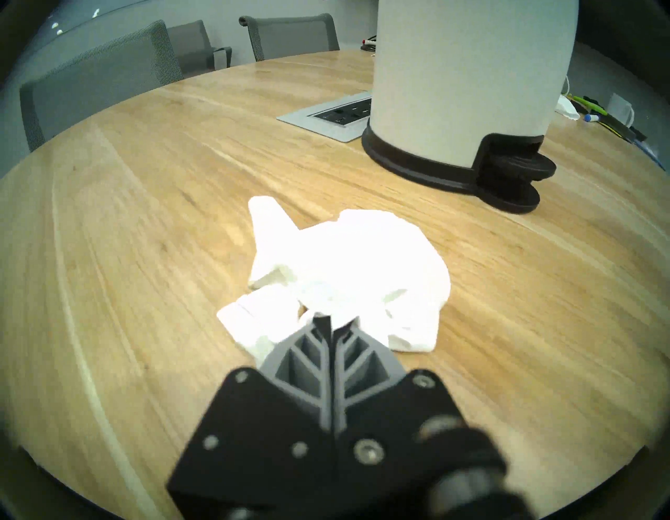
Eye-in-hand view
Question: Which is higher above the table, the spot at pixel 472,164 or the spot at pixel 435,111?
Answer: the spot at pixel 435,111

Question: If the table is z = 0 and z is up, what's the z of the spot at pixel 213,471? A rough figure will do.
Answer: about 5 cm

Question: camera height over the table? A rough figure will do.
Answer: about 11 cm

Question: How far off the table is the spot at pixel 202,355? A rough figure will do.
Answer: about 0 cm

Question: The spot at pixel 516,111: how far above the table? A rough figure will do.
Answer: about 7 cm

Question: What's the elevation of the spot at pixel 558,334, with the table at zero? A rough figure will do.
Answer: about 0 cm

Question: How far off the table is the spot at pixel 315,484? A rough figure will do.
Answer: about 5 cm

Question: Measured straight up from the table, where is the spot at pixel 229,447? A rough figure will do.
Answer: about 5 cm

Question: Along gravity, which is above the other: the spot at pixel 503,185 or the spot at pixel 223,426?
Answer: the spot at pixel 223,426

